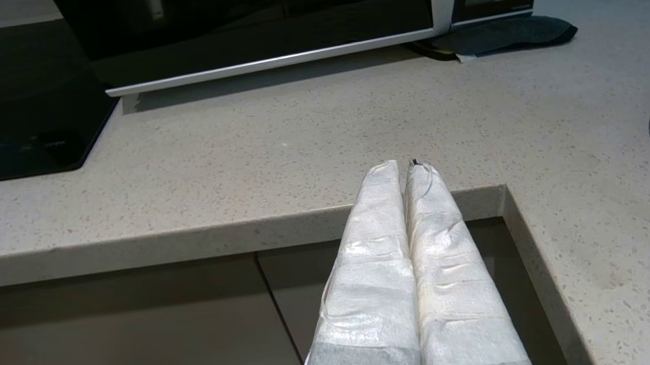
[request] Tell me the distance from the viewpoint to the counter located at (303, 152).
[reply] ~15.8 inches
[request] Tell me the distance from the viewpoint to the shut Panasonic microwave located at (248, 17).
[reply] ~17.9 inches
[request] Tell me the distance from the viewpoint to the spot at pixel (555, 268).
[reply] ~11.0 inches
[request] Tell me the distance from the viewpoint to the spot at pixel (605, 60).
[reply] ~17.5 inches
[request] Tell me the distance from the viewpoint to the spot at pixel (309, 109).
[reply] ~17.8 inches
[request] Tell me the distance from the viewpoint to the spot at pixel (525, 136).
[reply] ~14.8 inches
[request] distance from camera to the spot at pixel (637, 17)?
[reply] ~19.5 inches
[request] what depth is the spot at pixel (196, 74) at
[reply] ~18.7 inches
